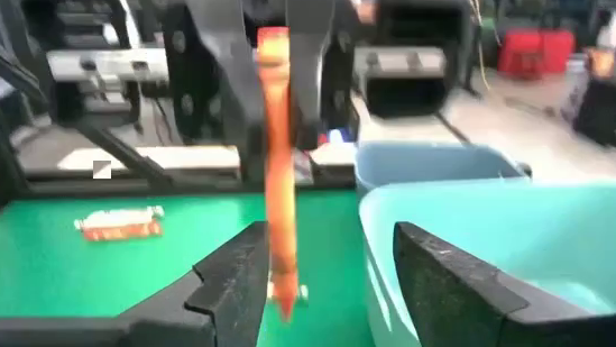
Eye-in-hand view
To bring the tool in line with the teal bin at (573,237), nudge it right.
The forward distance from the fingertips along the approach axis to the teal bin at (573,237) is two hundred twenty-two millimetres.
